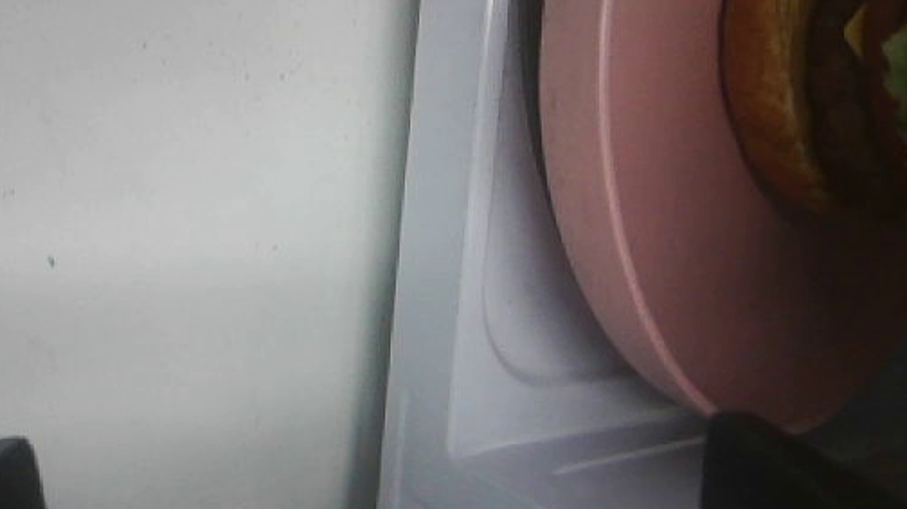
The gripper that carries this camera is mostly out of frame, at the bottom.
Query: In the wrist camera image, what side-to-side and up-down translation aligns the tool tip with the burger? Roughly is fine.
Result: Roughly 12 centimeters right and 5 centimeters up.
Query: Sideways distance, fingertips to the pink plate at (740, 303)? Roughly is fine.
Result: Approximately 12 centimeters right.
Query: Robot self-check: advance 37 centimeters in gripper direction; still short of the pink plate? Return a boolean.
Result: false
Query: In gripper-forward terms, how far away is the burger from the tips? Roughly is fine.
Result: 13 centimeters along the approach axis.
